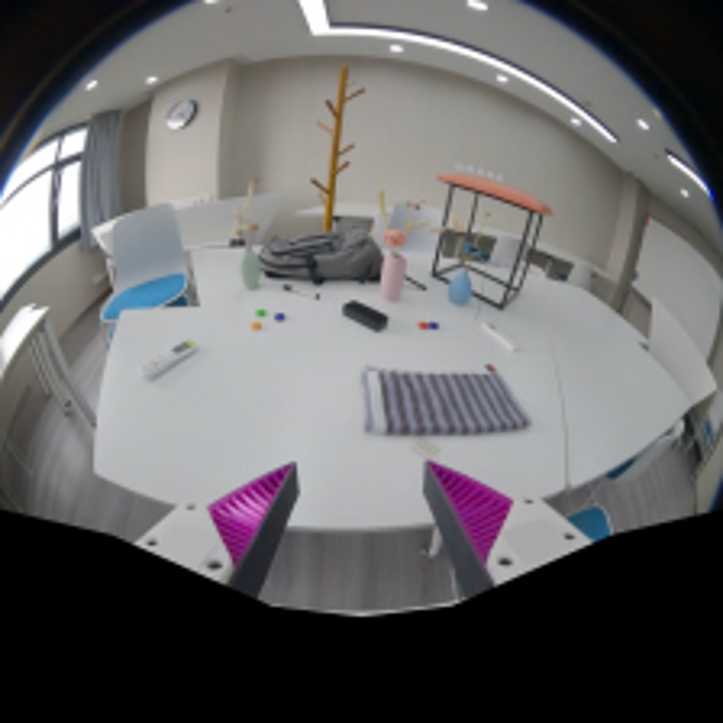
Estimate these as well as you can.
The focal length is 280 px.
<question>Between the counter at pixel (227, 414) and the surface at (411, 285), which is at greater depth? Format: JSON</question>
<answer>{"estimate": "surface at (411, 285)"}</answer>
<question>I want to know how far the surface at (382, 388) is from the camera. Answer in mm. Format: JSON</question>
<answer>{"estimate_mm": 582}</answer>
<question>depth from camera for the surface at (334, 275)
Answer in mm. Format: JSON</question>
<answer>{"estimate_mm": 989}</answer>
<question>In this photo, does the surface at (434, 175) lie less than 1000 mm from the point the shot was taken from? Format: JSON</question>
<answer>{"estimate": false}</answer>
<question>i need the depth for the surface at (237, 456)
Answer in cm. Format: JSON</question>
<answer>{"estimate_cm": 42.1}</answer>
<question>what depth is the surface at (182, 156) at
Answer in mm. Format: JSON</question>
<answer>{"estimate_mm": 1747}</answer>
